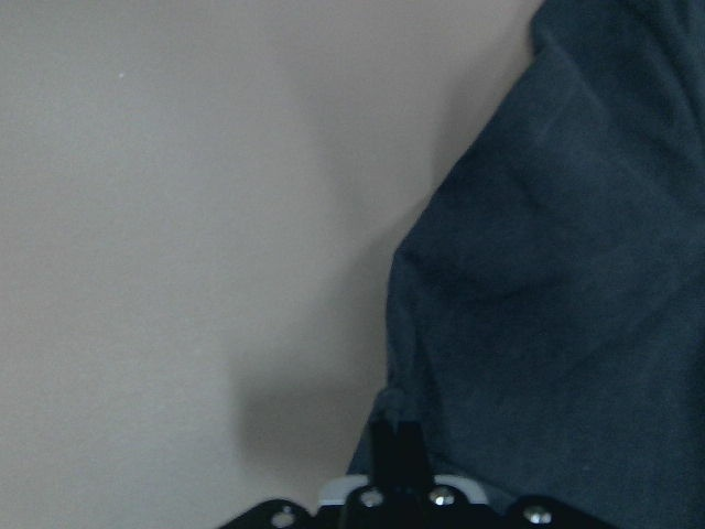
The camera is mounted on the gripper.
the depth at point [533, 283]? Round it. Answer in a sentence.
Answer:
Its depth is about 0.21 m.
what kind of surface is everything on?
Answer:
It's a plain, smooth, light greyish surface.
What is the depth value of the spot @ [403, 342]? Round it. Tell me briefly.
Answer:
Looks like 0.19 m.
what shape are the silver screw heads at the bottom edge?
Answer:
They look round.
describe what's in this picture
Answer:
A dark blue cloth lies on a plain pale surface, with part of a black gripper with silver screws at the bottom edge.
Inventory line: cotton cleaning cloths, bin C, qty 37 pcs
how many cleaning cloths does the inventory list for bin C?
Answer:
The inventory lists 37 pcs in bin C.
